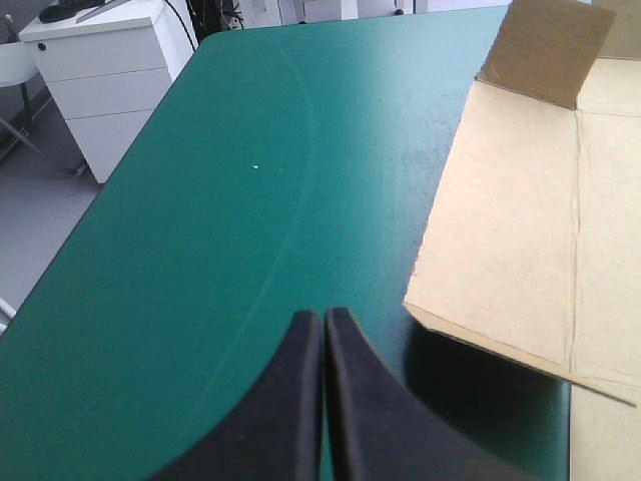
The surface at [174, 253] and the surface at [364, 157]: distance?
18.8 cm
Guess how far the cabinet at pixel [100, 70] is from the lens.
156.6 cm
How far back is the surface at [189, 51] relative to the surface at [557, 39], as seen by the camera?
144.1 cm
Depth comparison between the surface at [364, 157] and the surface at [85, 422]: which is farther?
The surface at [364, 157]
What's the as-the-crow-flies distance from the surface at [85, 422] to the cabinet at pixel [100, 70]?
149.4 cm
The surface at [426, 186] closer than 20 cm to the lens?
No
